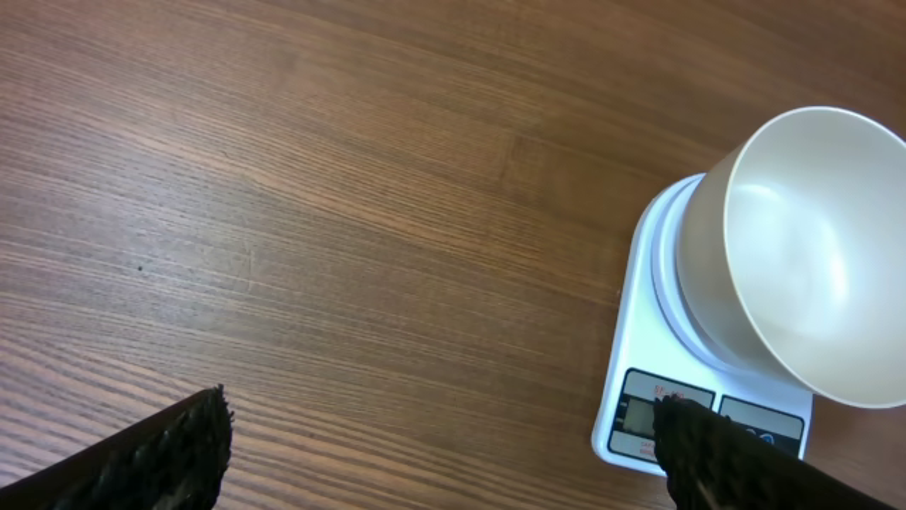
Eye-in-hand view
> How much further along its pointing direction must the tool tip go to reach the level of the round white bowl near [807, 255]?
21.3 cm
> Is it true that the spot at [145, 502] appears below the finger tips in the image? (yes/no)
Yes
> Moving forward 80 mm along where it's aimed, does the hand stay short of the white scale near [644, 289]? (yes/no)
Yes
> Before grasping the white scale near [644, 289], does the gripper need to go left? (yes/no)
No
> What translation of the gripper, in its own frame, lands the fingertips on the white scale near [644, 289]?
Right: 12.8 cm, down: 8.2 cm, forward: 19.4 cm
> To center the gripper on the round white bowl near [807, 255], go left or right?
Right
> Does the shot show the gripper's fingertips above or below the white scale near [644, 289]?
Below
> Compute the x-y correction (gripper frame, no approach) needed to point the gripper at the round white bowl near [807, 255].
Right: 24.6 cm, down: 6.6 cm
